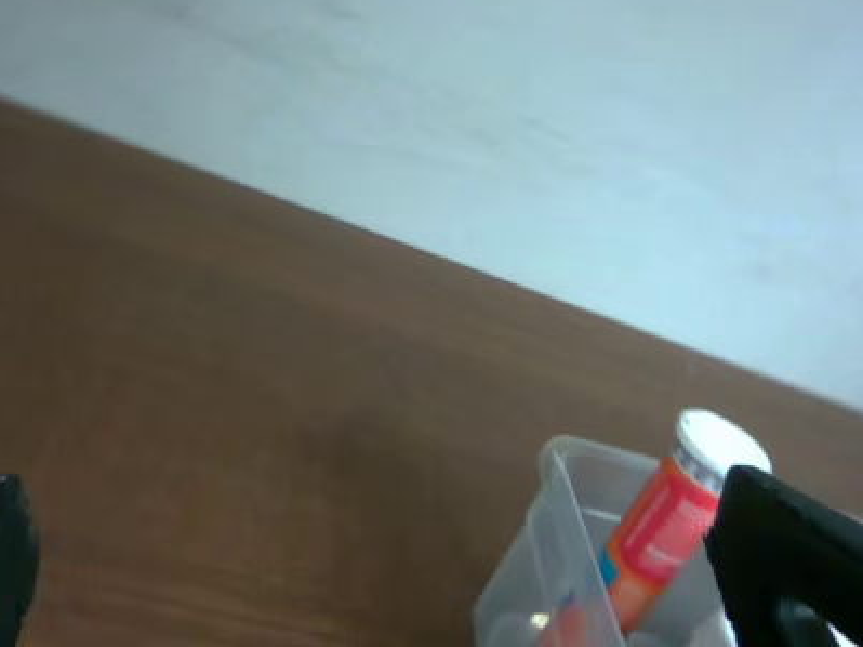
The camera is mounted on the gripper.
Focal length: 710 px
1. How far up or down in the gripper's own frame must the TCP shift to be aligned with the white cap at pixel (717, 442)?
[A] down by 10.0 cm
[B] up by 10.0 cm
A
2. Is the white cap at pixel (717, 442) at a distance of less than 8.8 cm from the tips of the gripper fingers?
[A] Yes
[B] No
B
